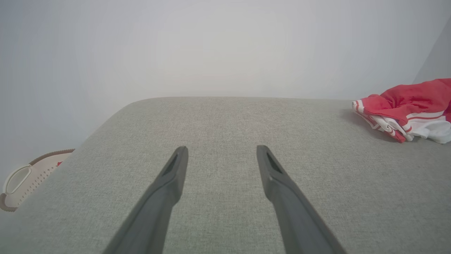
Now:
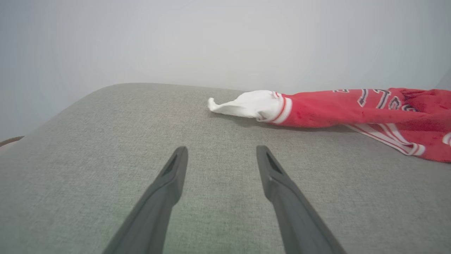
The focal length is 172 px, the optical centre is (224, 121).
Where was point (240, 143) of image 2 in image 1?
[250, 135]
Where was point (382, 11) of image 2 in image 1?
[357, 21]
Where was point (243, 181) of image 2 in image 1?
[255, 159]
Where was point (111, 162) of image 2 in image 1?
[159, 155]
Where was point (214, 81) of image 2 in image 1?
[220, 91]
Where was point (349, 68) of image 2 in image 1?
[335, 70]
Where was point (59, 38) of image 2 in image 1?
[87, 65]
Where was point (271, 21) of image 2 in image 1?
[264, 38]
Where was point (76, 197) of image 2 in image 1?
[142, 179]
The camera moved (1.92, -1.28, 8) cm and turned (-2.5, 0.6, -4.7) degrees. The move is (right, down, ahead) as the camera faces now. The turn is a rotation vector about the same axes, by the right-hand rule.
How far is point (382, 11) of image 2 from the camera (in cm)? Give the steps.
Match in image 1: (357, 21)
Lens distortion: too large to triangulate
Depth ≈ 41.5 cm
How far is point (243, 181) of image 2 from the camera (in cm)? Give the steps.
Match in image 1: (255, 159)
Lens distortion: small
Without the rotation = (255, 159) rotated by (2.5, -0.6, 4.7) degrees = (250, 153)
Parallax in y = 153 - 181 = -28 px
Pixels from centre = 153 - 121 = 32 px
Depth = (focal length * move down - pixels from centre * move ahead) / parallax = (172 * (-1.28) - 32 * 8) / (-28) = (-220.16 - 256) / (-28) = -476.16 / (-28) = 17.0 cm
